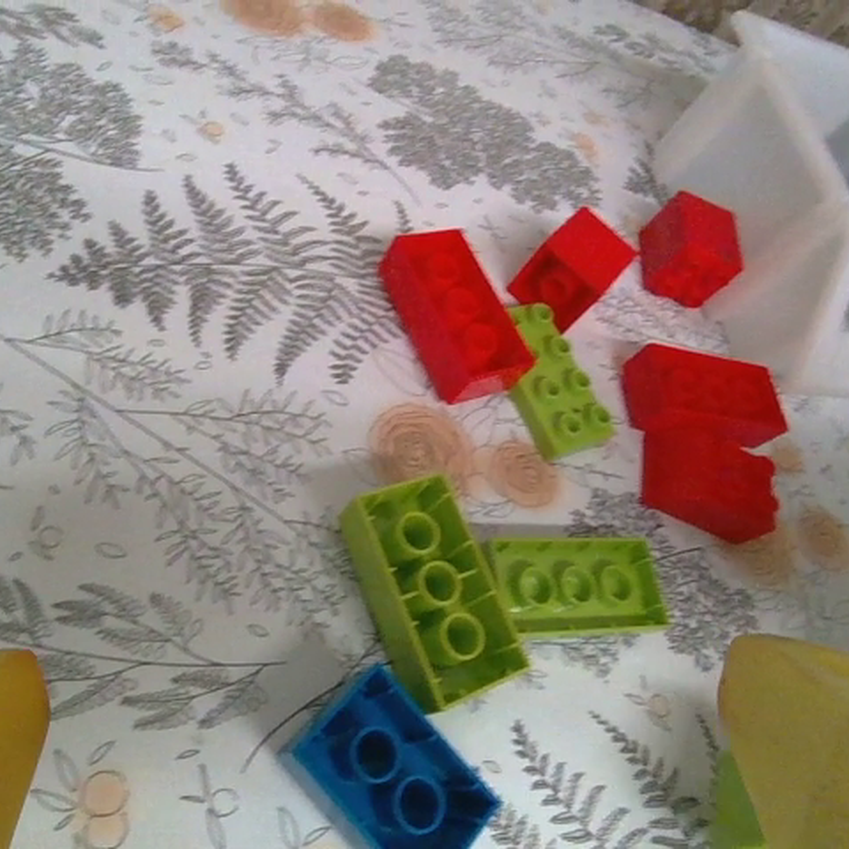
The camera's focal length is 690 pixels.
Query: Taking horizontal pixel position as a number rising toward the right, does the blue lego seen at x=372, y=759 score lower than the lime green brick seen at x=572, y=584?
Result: yes
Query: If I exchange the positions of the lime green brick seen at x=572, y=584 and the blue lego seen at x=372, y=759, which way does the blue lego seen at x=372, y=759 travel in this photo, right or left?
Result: right
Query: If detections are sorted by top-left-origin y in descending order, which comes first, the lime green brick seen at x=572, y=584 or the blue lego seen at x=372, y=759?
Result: the blue lego
